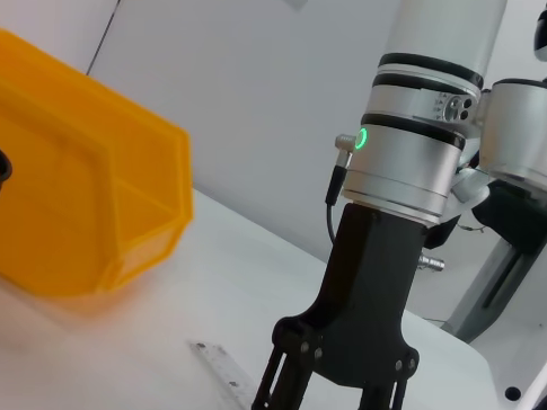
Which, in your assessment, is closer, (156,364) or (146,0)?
(156,364)

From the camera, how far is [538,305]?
210.1cm

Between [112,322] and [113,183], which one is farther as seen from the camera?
[112,322]

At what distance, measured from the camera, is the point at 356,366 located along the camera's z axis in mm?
366

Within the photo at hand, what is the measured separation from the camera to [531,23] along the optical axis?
254.1cm

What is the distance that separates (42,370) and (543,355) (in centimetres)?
199.3

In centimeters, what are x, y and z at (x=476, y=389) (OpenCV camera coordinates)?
(20.4, 18.6, 71.3)

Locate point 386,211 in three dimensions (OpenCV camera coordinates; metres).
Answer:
(0.058, 0.003, 0.355)

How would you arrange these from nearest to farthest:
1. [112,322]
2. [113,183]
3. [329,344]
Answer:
[329,344]
[113,183]
[112,322]

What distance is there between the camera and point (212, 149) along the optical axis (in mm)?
884

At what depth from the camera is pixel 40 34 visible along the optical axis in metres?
0.731

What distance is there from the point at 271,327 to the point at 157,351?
14.9 centimetres

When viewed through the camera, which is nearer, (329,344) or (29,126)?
(329,344)

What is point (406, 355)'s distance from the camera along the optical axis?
0.382 m

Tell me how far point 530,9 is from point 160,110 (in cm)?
205.3

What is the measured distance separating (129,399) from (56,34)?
0.498 meters

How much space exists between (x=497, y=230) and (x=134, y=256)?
1.887 meters

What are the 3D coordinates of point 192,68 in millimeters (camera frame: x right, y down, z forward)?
(-103, -174, 865)

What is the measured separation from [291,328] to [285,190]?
530mm

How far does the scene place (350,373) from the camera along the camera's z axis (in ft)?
1.198

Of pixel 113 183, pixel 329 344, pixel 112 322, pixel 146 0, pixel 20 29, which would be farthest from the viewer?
pixel 146 0

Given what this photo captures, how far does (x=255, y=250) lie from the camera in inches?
30.16

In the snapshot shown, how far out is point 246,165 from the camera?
2.885ft
